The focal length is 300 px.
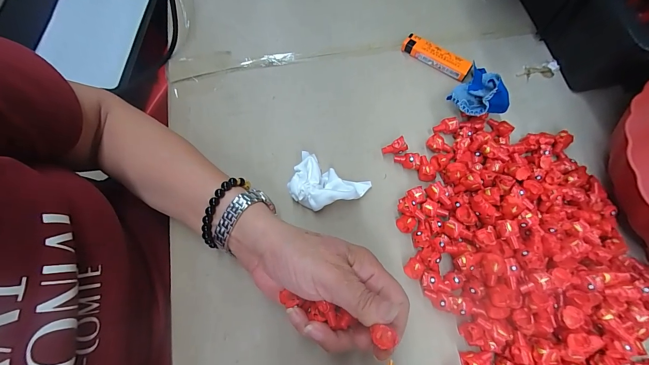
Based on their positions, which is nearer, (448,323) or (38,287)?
(38,287)

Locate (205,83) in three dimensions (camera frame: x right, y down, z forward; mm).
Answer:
(-139, -116, 351)

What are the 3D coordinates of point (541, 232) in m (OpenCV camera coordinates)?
(0.189, 0.044, 0.261)

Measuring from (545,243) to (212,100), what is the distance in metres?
0.363

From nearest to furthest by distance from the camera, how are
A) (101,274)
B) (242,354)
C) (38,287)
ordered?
(38,287)
(101,274)
(242,354)

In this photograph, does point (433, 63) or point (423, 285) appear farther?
point (433, 63)

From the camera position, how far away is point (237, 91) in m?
0.344

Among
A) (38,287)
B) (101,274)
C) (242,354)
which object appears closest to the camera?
(38,287)

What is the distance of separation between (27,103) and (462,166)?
35.2 cm

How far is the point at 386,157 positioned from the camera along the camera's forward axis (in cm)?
31.4

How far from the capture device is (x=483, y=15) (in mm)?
384

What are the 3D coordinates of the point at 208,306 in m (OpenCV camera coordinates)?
(-0.105, 0.113, 0.273)

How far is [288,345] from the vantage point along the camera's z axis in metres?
0.268

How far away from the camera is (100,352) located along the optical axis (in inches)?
8.06

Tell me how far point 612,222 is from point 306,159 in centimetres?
29.5

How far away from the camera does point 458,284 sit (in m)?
0.271

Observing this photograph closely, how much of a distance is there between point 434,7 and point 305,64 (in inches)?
8.10

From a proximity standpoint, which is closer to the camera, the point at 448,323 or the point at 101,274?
the point at 101,274

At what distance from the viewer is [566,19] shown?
0.339 meters

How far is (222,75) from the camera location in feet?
1.142

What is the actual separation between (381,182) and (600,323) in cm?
21.1

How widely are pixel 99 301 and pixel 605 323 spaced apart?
386 mm

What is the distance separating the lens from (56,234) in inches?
7.36
